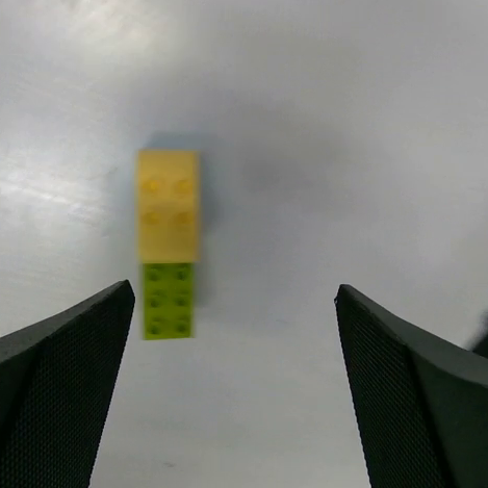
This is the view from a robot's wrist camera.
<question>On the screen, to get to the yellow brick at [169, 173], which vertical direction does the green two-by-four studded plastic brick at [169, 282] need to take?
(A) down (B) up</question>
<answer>B</answer>
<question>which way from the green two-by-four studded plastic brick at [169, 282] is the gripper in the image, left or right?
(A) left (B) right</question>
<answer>B</answer>
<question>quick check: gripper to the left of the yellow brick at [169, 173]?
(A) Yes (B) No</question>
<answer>B</answer>
